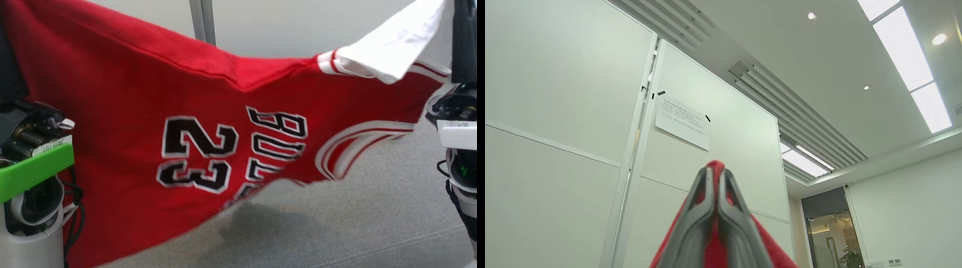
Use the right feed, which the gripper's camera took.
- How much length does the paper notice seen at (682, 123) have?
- about 0.292 metres
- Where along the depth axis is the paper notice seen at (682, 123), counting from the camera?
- about 1.143 metres
